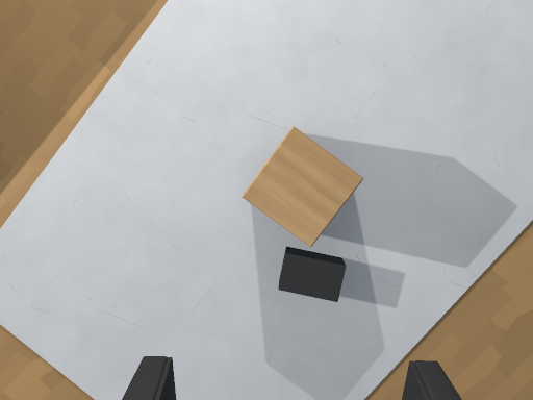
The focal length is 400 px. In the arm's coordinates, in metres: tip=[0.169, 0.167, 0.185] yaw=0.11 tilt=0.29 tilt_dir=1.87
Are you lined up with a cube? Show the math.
Cube: pixel (302, 186)
Where the gripper would land: (289, 259)
Gap right in the picture ≈ 0.008 m
Gap up in the picture ≈ 0.060 m
Picture right, in the arm's axes = (cos(yaw), sin(yaw)) = (cos(0.11), sin(0.11)) = (0.994, 0.110)
Picture up, in the arm's axes = (-sin(yaw), cos(yaw)) = (-0.110, 0.994)
Move = gap right × picture right + gap up × picture up = 0.008 × (0.994, 0.110) + 0.060 × (-0.110, 0.994) = (0.001, 0.061) m
New position = tip + move = (0.169, 0.167) + (0.001, 0.061) = (0.170, 0.228) m
Length of the move = √(0.001² + 0.061²) = 0.061 m
Lined up (within 0.02 m)? 0.061 ≥ 0.02, so no
